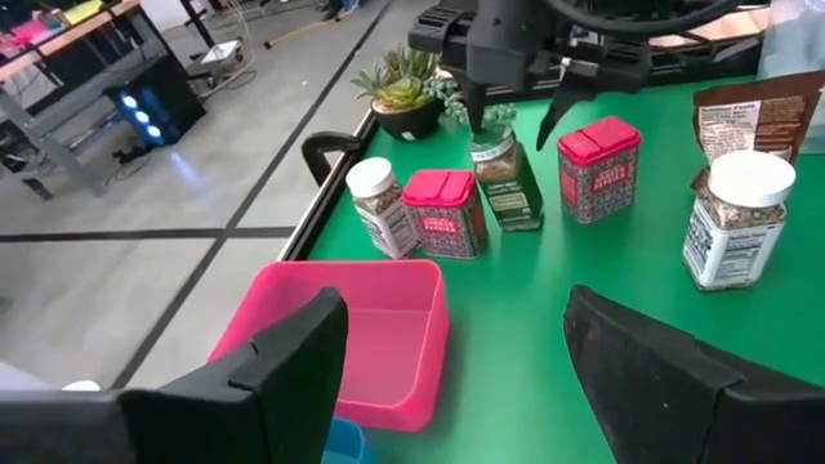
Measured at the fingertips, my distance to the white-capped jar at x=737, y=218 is 28 cm.
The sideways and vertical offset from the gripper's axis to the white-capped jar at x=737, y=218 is 21 cm right and 3 cm down.
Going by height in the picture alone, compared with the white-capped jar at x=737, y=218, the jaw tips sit lower.
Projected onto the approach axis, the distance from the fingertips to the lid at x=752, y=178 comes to 18 cm.
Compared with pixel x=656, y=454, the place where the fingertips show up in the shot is higher.
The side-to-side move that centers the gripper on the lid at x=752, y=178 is 22 cm right.
